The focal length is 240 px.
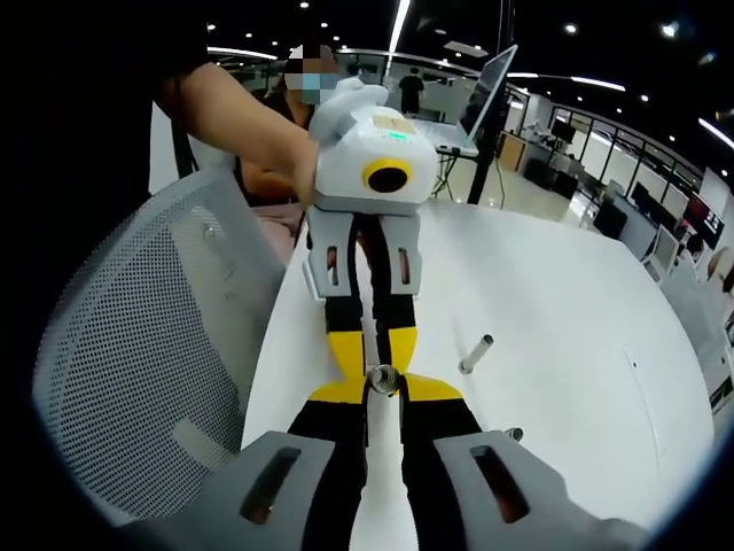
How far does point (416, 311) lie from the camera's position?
0.293 m

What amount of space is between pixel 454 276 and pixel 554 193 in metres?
5.015

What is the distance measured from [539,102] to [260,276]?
21.720 feet

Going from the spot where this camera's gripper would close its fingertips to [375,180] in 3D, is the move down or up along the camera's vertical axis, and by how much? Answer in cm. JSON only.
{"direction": "up", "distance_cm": 11.2}

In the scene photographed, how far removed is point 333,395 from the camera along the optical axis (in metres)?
0.089

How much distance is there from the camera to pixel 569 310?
316 millimetres

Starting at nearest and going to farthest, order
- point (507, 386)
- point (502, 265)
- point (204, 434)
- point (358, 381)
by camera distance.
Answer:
1. point (358, 381)
2. point (204, 434)
3. point (507, 386)
4. point (502, 265)

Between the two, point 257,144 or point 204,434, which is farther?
point 257,144

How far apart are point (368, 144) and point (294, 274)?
24.6 cm

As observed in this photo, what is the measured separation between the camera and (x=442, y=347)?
25.5 cm

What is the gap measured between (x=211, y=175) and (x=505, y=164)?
5.209m

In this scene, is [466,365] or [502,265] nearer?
[466,365]

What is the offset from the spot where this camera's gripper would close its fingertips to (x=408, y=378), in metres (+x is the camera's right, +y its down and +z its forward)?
(0.011, -0.011, -0.018)

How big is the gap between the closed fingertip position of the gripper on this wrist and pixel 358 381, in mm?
27

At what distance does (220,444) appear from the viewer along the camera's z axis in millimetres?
151

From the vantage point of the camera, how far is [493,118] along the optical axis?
19.57 inches

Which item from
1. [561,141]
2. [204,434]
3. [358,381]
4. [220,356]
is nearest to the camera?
[358,381]

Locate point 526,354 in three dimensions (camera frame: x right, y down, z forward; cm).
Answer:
(18.8, 10.3, 25.1)

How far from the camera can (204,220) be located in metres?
0.201

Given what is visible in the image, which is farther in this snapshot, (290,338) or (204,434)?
(290,338)

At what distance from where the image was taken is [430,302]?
30.6 centimetres

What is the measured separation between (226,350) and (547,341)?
1.300 ft

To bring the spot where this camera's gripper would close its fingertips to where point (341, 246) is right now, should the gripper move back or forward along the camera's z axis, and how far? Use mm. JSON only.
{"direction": "forward", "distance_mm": 32}

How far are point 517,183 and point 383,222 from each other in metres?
4.489

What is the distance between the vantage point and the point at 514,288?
1.126 feet

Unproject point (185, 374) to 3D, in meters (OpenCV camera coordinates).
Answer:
(-0.168, 0.090, 0.148)

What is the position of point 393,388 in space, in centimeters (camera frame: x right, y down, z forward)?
(0.9, 6.3, 12.0)
